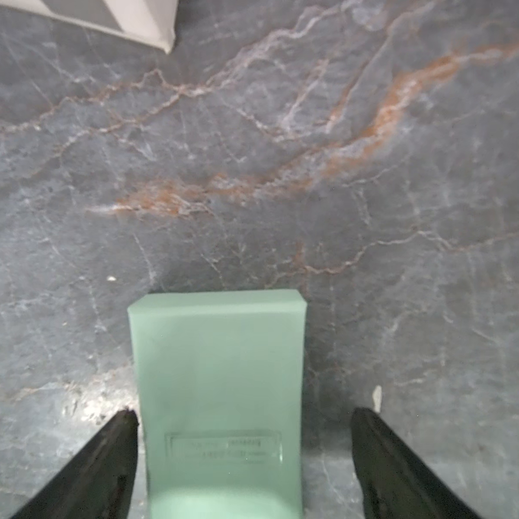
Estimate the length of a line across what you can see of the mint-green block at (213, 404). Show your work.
Real size ≈ 4.7 cm
Endpoints: (139, 404), (300, 404)
Apparent size = 300 - 139 = 161 px
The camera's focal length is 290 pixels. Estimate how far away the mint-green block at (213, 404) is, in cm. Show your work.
Distance from the camera = focal length · real size / apparent size = 290 · 4.7 / 161 = 8.5 cm
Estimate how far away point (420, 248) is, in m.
0.094
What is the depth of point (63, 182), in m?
0.095
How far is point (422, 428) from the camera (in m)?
0.100
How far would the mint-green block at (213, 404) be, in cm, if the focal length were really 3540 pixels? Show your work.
Distance from the camera = focal length · real size / apparent size = 3540 · 4.7 / 161 = 103.3 cm
